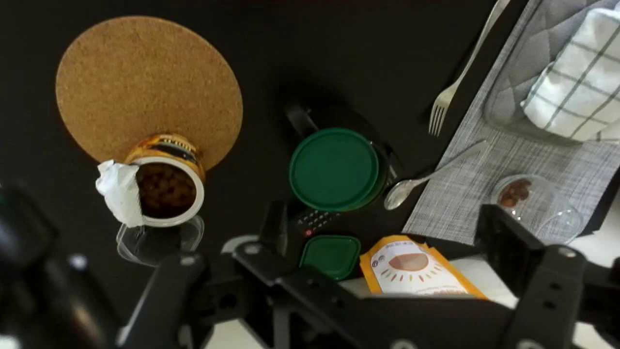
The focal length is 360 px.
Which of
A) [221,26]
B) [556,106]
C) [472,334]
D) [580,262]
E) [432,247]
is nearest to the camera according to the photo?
[472,334]

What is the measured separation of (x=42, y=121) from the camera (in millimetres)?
372

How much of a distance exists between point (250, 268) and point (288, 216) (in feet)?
1.304

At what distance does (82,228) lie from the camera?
44.7 cm

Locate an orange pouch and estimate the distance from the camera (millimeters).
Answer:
[417, 267], 508 millimeters

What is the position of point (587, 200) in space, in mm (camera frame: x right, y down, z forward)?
(471, 42, 609)

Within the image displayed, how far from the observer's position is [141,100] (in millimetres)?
376

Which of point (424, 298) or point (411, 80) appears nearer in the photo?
point (424, 298)

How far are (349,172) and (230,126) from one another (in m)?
0.153

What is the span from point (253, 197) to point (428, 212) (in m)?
0.275

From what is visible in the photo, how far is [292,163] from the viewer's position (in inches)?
13.20

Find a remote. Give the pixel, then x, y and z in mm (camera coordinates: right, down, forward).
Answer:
[315,220], at (4, 62, 490)

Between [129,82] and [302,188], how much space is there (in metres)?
0.209

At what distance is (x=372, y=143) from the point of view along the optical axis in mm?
344

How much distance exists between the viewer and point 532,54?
0.444 metres

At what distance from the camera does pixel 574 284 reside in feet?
0.298

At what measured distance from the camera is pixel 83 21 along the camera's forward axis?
1.099 feet

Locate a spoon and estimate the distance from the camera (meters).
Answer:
(402, 192), 0.512 meters

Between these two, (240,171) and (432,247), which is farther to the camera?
(432,247)

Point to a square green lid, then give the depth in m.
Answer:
(331, 256), 0.557 m

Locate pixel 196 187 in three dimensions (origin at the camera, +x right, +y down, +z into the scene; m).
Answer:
(-0.122, 0.013, 0.373)
